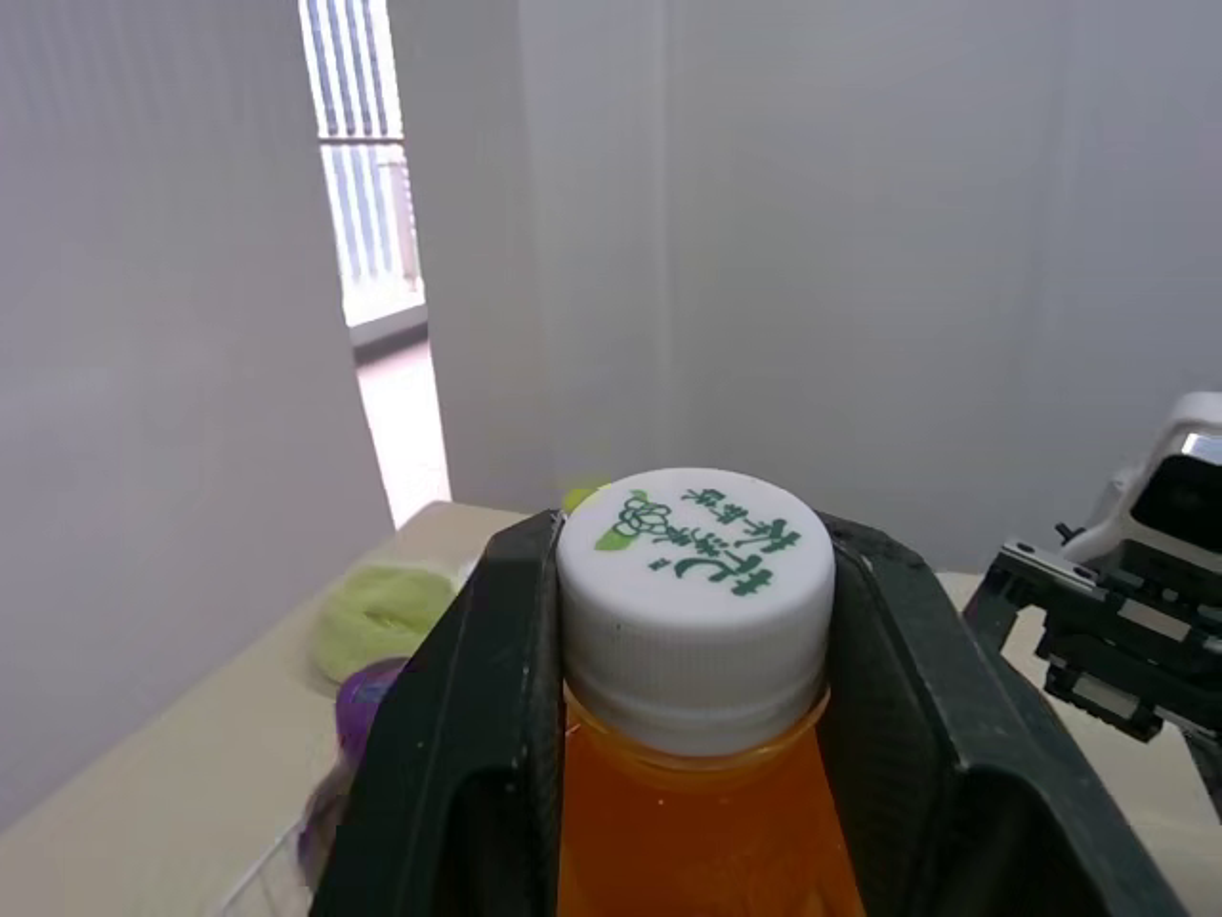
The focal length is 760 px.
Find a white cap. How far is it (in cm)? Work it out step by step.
Location: (697, 572)
Edge pixels: (562, 612), (829, 612)
Size in pixels = 829 - 562 = 267 px
Actual size ≈ 2.7 cm
Depth = focal length · actual size / size in pixels = 760 · 2.7 / 267 = 7.7 cm
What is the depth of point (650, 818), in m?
0.085
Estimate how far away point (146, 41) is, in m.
0.636
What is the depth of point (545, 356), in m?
1.006
